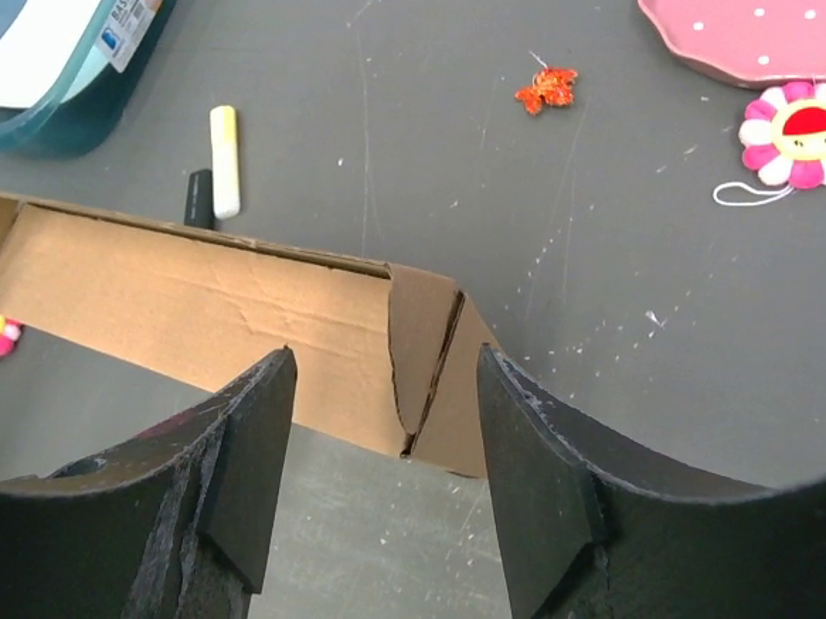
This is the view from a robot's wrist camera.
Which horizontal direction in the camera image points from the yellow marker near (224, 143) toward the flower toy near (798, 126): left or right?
Right.

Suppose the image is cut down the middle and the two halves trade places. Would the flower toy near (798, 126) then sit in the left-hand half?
Yes.

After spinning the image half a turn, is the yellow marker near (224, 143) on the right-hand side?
Yes.

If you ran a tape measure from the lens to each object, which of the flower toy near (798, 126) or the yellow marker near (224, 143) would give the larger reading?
The yellow marker.

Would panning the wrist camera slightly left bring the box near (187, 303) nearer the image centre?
Yes.

